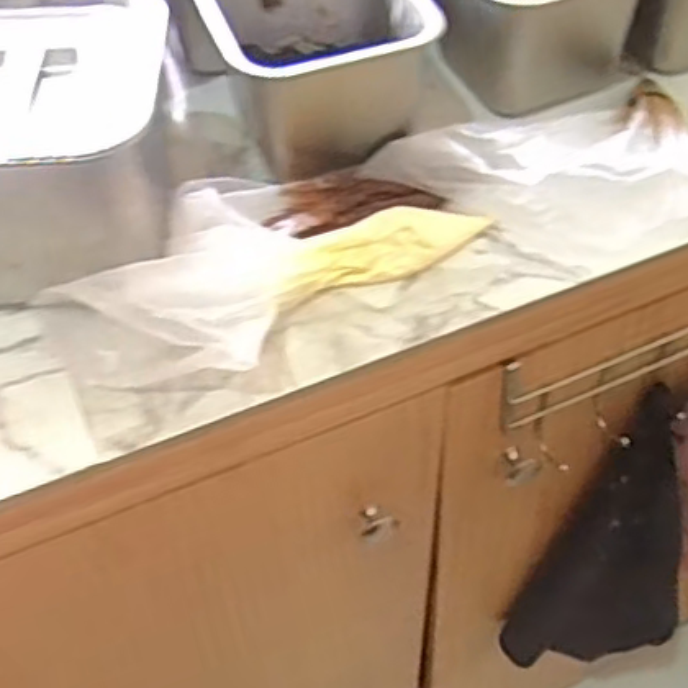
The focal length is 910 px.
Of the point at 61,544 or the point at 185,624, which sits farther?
the point at 185,624

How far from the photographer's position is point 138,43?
449 mm

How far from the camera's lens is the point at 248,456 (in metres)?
0.477

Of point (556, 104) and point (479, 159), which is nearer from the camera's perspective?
point (479, 159)

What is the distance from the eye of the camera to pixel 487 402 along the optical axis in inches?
21.44

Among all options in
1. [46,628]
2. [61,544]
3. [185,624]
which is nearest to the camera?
[61,544]

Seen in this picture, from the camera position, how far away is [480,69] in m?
0.562

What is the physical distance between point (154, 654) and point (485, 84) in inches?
16.32

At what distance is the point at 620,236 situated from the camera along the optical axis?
49.6 cm

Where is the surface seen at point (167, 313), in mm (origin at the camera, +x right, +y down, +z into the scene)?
(-80, -14, 419)

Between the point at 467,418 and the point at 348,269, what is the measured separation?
128mm

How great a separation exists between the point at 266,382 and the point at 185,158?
0.184 meters

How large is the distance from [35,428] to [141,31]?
20.0 centimetres

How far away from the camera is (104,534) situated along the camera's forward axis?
1.564 feet

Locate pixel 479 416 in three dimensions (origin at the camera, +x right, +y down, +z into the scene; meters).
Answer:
(0.082, 0.044, 0.553)

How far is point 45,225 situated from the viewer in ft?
1.414

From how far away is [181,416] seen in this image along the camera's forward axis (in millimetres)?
440

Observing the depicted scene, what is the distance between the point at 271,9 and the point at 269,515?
0.976 feet

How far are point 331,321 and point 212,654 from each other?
28.0cm

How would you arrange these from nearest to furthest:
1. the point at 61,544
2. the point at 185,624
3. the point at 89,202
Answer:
the point at 89,202 < the point at 61,544 < the point at 185,624

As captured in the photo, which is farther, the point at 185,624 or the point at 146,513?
the point at 185,624

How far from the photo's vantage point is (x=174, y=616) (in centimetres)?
56.4

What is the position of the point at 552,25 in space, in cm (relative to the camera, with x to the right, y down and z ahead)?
(12.4, -19.0, 53.0)
